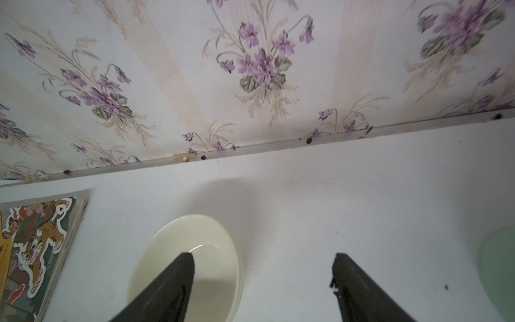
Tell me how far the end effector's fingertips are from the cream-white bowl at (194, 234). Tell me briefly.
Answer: Straight-line range from the fingertips to the cream-white bowl at (194, 234): 0.156 meters.
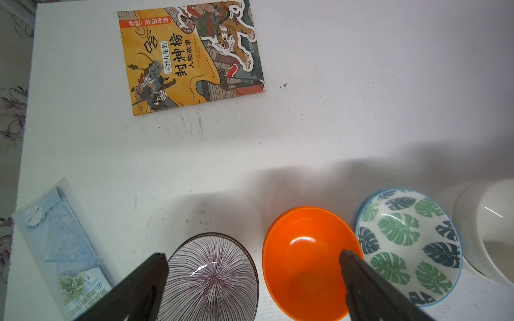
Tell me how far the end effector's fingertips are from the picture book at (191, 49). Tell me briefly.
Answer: Straight-line range from the fingertips to the picture book at (191, 49): 0.339 meters.
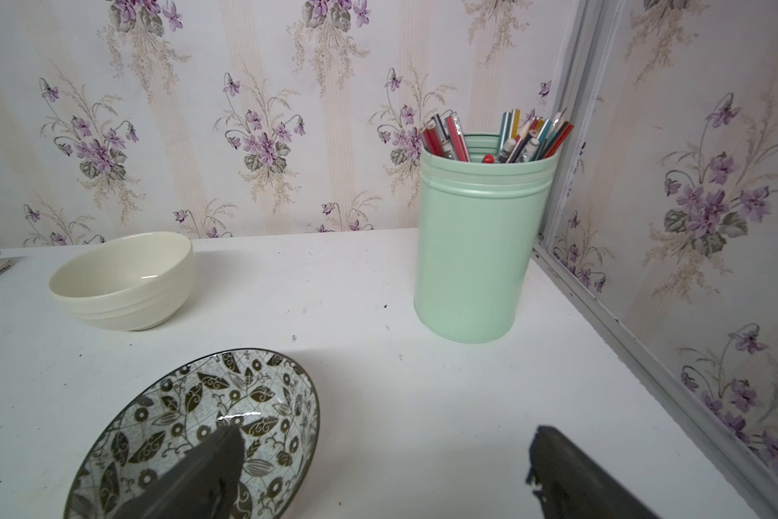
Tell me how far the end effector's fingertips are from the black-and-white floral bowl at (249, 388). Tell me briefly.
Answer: Straight-line range from the fingertips to the black-and-white floral bowl at (249, 388): 0.154 meters.
